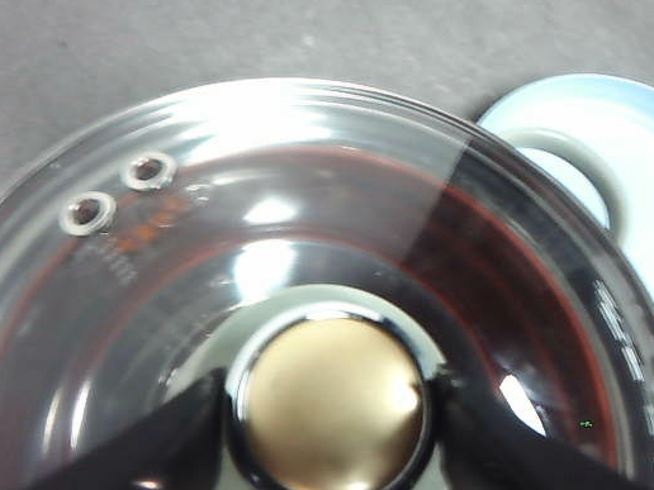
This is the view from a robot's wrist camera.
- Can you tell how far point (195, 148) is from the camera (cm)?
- Estimated at 20.4cm.
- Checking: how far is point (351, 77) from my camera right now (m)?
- Maybe 0.387m.
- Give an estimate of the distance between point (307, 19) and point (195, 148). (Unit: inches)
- The distance is about 9.2in.
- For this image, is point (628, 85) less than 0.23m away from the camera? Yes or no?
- no
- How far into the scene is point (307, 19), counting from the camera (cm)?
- About 40.2cm.
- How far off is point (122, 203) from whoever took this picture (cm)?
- The depth is 19.9cm.
